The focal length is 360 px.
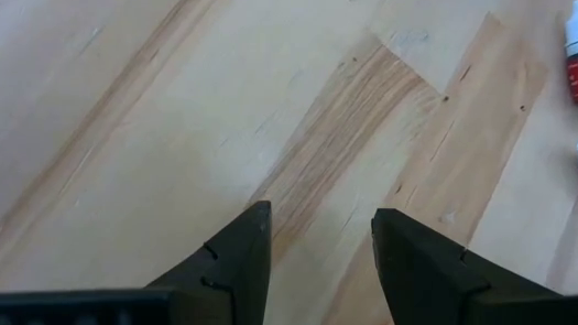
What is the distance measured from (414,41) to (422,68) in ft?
0.038

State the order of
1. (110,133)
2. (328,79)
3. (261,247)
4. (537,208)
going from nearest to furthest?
1. (261,247)
2. (110,133)
3. (328,79)
4. (537,208)

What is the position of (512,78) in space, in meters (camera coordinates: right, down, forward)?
(0.101, -0.038, 0.157)

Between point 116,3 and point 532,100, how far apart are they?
174 mm

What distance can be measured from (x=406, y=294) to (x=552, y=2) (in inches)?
6.68

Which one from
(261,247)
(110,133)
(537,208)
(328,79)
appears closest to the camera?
(261,247)

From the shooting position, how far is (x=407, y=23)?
143 millimetres

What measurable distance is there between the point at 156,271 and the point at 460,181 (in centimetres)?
12.0

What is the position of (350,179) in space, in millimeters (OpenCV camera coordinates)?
(23, 6, 132)

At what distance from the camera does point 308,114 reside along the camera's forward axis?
0.421ft

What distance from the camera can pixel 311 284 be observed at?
0.410 ft

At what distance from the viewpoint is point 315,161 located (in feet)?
0.420

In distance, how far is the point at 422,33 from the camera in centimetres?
14.5

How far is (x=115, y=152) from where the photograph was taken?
0.358ft

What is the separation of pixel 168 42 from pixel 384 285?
0.099 meters

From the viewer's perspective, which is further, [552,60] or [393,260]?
[552,60]

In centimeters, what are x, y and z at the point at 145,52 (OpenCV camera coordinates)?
(-4.6, -3.5, 11.3)

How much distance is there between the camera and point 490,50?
155mm

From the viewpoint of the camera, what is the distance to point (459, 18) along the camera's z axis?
0.151m

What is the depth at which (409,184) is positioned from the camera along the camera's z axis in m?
0.139

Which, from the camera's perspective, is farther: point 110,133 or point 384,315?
point 384,315

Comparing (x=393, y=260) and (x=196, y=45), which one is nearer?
(x=393, y=260)

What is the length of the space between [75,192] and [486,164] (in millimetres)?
154
